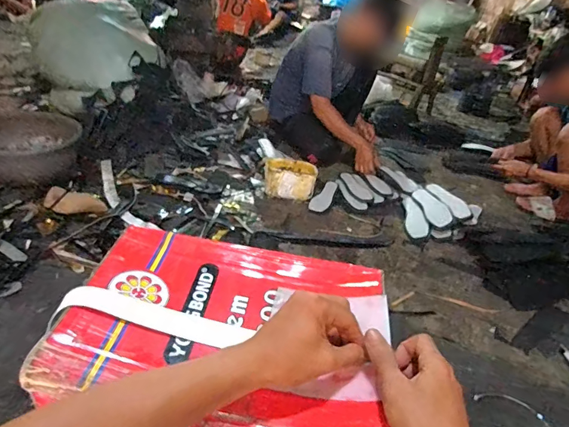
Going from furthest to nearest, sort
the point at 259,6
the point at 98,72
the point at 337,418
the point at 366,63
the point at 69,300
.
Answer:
the point at 259,6 > the point at 366,63 > the point at 98,72 > the point at 69,300 > the point at 337,418

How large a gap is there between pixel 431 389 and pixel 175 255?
1.091 ft

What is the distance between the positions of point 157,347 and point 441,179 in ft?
5.68

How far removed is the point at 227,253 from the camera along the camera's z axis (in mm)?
534

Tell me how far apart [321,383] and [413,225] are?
121.6cm

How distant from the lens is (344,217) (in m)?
1.55

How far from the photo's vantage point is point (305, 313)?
1.244ft

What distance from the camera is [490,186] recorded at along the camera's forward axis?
72.03 inches

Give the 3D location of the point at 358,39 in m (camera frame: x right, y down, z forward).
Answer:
(0.344, -0.813, 1.862)

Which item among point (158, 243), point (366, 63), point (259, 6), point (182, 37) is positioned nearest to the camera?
point (158, 243)

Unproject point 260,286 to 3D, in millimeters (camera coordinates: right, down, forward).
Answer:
(-31, 92, 504)

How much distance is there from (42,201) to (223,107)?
1176 mm

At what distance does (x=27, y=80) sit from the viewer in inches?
84.56

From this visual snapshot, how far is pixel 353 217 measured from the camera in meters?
1.56

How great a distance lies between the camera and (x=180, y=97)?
6.311 feet

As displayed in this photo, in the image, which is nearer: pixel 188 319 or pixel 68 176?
pixel 188 319

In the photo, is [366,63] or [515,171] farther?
[366,63]

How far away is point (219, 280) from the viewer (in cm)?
50.2

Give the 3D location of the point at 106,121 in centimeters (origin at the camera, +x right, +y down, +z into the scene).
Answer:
(-78.2, -40.2, 175.0)

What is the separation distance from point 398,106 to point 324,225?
4.809ft

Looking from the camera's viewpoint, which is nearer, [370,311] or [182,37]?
[370,311]

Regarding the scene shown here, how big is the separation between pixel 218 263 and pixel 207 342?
113 mm

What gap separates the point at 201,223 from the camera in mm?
1323
